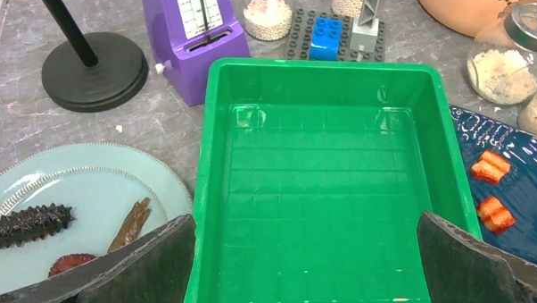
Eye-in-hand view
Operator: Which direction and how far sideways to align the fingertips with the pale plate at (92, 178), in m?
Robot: left 0.217
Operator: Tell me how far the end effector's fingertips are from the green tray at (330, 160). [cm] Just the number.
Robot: 27.6
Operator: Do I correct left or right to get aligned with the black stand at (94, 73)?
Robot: left
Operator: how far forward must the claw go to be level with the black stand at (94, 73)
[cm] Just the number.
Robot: 28.7
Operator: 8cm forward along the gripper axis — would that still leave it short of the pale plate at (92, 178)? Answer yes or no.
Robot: Yes.
